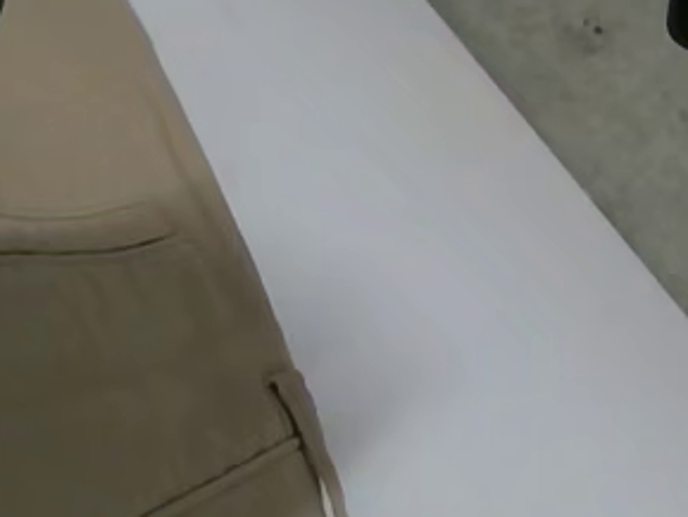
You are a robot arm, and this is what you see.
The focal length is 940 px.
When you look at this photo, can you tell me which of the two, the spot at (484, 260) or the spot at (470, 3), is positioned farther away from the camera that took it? The spot at (470, 3).
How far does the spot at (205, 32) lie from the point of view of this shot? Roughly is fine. 0.44 m.
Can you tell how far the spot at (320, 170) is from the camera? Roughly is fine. 0.43 m.
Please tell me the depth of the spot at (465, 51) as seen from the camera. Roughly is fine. 0.67 m.
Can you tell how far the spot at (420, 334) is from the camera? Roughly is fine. 0.40 m.
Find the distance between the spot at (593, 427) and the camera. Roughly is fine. 0.44 m.
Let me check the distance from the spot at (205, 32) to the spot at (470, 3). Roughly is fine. 0.28 m.
